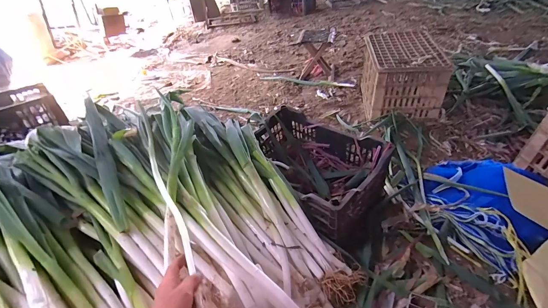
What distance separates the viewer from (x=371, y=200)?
0.898 m

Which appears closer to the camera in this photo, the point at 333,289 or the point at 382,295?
the point at 333,289

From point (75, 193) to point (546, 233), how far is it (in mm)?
1221

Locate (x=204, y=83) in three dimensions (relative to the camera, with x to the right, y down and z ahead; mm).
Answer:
(-496, -503, 1974)

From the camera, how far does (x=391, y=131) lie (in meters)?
1.253

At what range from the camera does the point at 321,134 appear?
1.017 metres

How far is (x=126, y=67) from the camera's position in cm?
229.5

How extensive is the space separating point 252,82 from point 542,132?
60.74 inches

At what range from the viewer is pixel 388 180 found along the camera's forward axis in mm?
1061

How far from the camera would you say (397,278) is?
0.757m

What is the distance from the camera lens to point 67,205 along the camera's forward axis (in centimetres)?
65.6

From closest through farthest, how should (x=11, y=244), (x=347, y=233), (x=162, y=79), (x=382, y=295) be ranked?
(x=11, y=244)
(x=382, y=295)
(x=347, y=233)
(x=162, y=79)

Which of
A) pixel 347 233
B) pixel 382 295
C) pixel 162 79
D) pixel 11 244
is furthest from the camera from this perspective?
pixel 162 79

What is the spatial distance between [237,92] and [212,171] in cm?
109.8

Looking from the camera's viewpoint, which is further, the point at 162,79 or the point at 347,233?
the point at 162,79

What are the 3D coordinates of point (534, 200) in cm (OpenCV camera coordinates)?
(84.4, 15.1, 85.1)

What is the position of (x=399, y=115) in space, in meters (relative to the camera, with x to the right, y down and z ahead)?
(0.600, -0.185, 1.284)

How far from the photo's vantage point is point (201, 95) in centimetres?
182.0

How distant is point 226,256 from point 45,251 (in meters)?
0.354

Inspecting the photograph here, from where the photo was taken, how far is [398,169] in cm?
109.7

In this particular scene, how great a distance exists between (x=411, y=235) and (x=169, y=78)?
190.8 cm

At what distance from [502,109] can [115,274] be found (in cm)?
172.5

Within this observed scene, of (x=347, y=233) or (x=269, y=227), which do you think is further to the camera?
(x=347, y=233)
